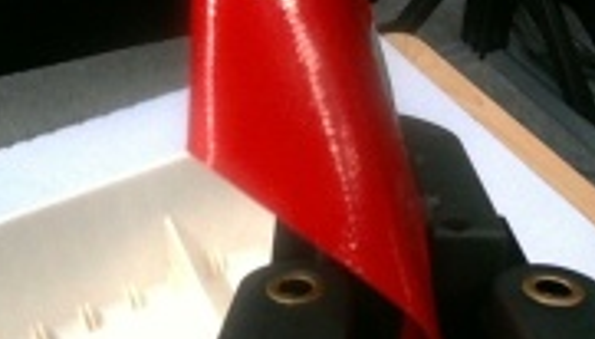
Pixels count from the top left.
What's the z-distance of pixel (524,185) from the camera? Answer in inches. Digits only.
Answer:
18.3
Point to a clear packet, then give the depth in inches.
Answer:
not in this picture
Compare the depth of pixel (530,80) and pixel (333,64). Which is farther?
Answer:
pixel (530,80)
